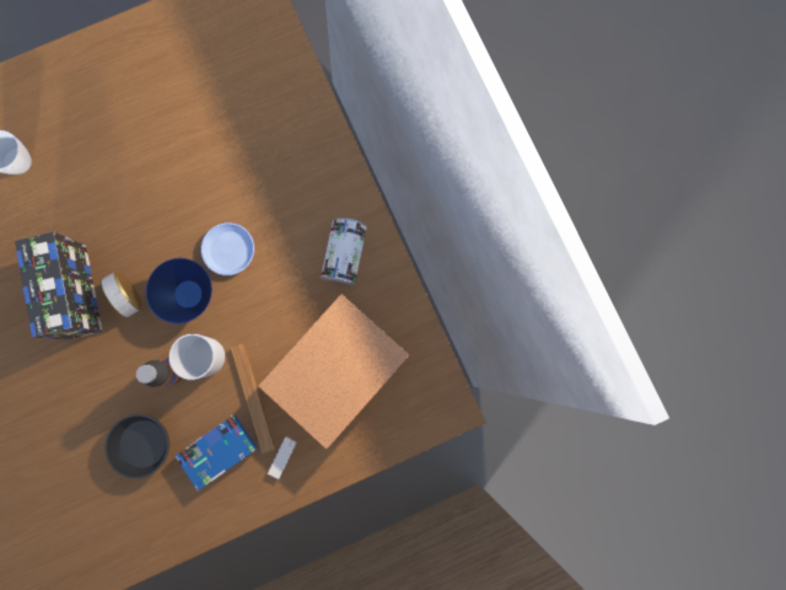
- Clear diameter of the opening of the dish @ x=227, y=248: 99 millimeters
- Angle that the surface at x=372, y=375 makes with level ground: 0 deg
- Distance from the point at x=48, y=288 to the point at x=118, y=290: 114 millimeters
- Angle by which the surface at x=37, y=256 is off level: 0 deg
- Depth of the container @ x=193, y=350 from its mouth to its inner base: 91 millimeters
